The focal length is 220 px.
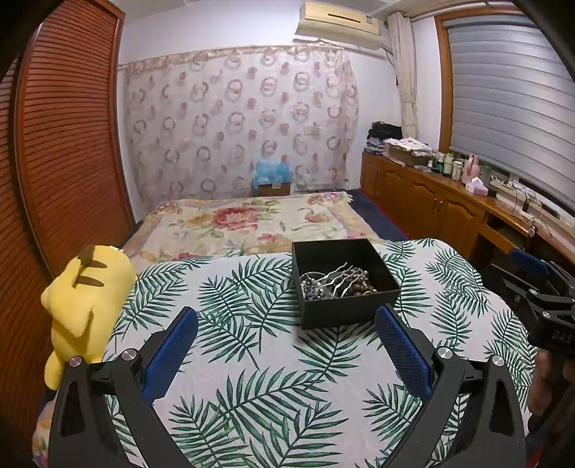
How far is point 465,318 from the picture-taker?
10.00 inches

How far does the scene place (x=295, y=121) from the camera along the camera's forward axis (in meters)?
1.879

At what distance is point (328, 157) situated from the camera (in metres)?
2.080

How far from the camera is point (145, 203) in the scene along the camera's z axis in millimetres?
1936

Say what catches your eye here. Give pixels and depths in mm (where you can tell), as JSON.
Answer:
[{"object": "black open box", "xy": [345, 311], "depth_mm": 256}, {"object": "floral blanket", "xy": [252, 220], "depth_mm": 1190}, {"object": "palm-leaf cloth", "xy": [252, 360], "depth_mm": 232}, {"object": "slatted wooden wardrobe", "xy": [65, 151]}, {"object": "yellow plush toy", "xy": [83, 306]}, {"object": "wooden cabinet", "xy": [442, 205], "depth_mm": 1227}]

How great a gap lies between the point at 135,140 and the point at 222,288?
2.136 m

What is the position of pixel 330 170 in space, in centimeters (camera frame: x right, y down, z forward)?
(44.5, -75.8, 214.7)

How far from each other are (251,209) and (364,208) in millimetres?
708

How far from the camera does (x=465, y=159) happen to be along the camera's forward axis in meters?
1.298

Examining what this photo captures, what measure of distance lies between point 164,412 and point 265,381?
4.89 inches

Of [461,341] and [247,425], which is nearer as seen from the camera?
[247,425]

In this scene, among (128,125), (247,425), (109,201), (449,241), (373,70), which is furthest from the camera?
(373,70)

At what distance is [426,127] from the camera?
158.9 cm

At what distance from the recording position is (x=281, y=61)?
1531 millimetres

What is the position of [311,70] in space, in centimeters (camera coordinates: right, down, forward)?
(23.3, -166.2, 161.6)

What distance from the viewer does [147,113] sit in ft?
4.887

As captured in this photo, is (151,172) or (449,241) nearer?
(449,241)

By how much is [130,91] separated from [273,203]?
1851mm
